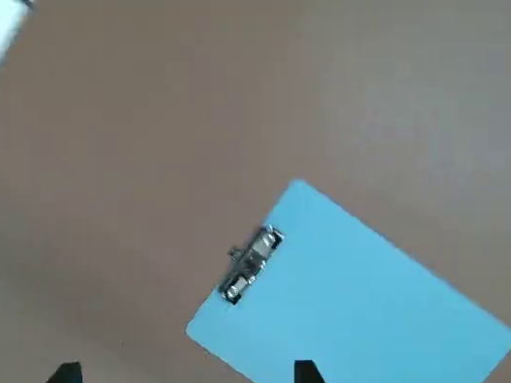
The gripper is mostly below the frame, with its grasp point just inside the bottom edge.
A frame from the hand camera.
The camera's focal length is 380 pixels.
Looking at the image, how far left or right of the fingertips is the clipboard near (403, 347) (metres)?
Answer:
0.218 metres right
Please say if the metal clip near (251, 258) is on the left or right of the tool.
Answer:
right
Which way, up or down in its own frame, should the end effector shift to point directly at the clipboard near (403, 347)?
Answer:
down
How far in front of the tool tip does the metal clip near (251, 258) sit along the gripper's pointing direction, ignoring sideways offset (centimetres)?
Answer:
around 25.8 centimetres
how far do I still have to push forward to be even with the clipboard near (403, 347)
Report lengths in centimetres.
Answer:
around 24.6 centimetres
